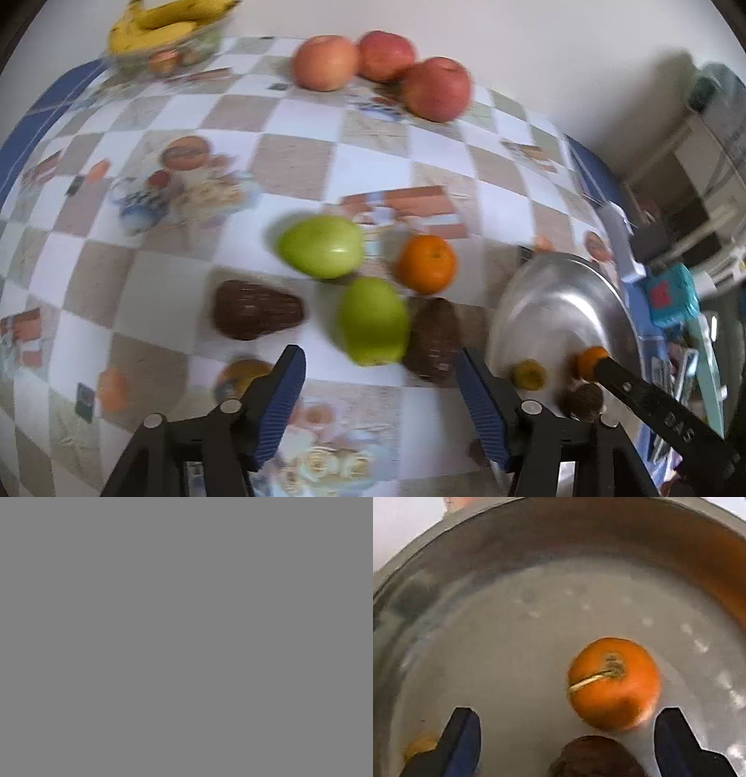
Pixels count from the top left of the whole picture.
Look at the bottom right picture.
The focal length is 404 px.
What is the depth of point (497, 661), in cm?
18.5
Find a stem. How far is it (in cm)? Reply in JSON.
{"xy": [590, 681], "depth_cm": 14.1}
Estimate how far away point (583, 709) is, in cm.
14.5
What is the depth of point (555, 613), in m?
0.188
